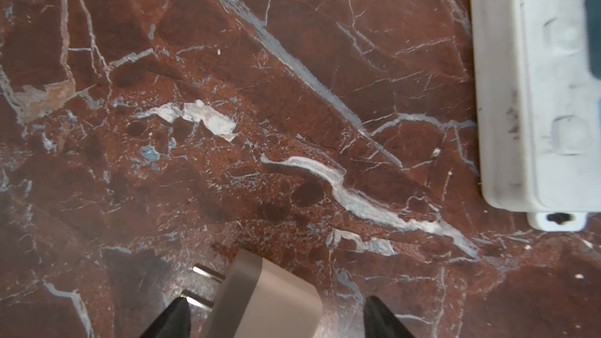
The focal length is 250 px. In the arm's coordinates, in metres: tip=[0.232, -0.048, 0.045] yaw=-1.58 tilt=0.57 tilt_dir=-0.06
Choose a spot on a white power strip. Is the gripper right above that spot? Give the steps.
White power strip: pixel (557, 164)
Spot straight below the gripper: (273, 299)
Error right in the image ≈ 0.125 m
Error up in the image ≈ 0.052 m
Image right, in the arm's axes = (cos(yaw), sin(yaw)) = (cos(-1.58), sin(-1.58)) = (-0.009, -1.000)
Image up, in the arm's axes = (-sin(yaw), cos(yaw)) = (1.000, -0.009)
Move = error right × image right + error up × image up = 0.125 × (-0.009, -1.000) + 0.052 × (1.000, -0.009) = (0.051, -0.125) m
New position = tip + move = (0.232, -0.048) + (0.051, -0.125) = (0.283, -0.173) m
Length of the move = √(0.051² + (-0.125)²) = 0.135 m
Lined up (within 0.02 m)? 0.135 ≥ 0.02, so no
